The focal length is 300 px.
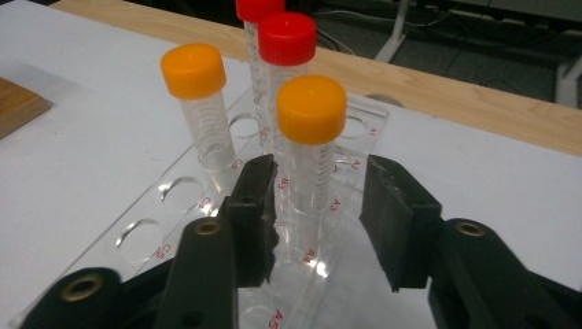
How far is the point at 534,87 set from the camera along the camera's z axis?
50.24 inches

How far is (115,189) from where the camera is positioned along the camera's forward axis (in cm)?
21.6

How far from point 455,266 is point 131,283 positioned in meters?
0.07

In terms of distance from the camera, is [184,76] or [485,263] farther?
[184,76]

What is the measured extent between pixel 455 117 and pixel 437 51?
4.701 ft

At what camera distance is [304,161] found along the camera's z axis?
98 mm

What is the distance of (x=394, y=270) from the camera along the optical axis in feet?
0.26

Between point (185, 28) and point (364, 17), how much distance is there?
1585mm

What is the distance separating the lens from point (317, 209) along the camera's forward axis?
118 millimetres

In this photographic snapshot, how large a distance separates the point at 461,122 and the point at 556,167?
0.08 m

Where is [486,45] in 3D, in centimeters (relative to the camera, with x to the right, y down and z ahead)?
(99.8, -60.3, 150.7)

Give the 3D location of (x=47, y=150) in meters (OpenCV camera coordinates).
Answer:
(-0.200, -0.011, 0.244)

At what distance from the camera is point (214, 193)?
0.13 m

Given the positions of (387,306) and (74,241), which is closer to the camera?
(387,306)

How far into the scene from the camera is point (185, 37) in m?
0.40

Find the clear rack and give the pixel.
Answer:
[172,206]

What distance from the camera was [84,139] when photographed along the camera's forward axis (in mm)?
251

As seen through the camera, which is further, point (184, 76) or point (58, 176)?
point (58, 176)
